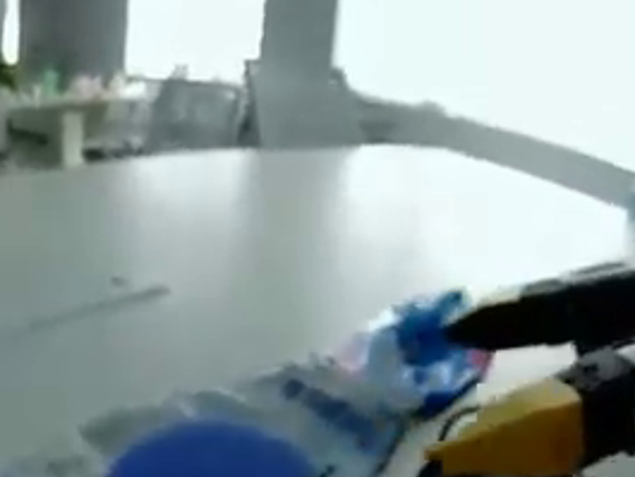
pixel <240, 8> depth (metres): 3.3
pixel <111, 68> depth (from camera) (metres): 4.3
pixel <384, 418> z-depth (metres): 0.3
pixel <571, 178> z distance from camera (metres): 2.0
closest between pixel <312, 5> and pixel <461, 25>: pixel <461, 25>
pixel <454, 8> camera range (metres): 2.3
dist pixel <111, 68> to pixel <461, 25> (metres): 3.3
